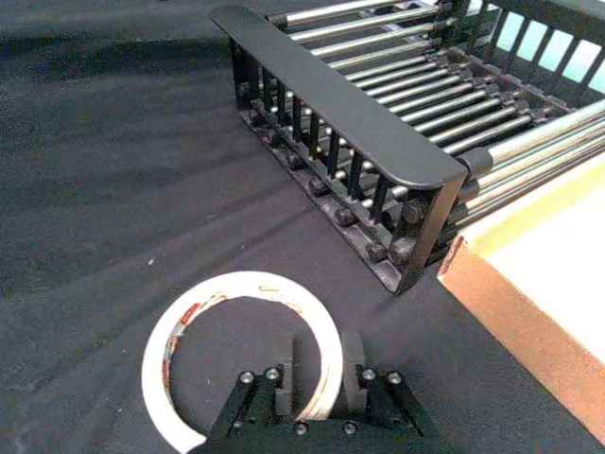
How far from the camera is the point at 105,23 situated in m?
0.47

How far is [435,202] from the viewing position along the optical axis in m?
0.15

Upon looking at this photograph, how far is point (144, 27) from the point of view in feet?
1.51

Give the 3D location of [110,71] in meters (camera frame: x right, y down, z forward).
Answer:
(-0.202, -0.168, 0.383)

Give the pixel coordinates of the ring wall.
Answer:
[321,373]

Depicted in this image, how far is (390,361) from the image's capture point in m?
0.18

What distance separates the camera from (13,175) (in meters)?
0.27

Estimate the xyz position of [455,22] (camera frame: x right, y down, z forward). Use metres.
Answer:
(0.151, -0.211, 0.370)

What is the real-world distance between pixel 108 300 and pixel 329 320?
123mm

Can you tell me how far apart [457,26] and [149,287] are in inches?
14.80

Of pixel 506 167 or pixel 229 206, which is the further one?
pixel 229 206

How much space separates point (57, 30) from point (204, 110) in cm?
27.4

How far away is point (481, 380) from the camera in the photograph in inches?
7.05

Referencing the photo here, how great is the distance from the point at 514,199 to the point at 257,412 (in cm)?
18.1

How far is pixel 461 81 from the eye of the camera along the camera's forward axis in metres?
0.36

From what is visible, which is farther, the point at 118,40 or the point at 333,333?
the point at 118,40

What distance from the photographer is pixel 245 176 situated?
0.910 feet

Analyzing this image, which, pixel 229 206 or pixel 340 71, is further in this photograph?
pixel 340 71
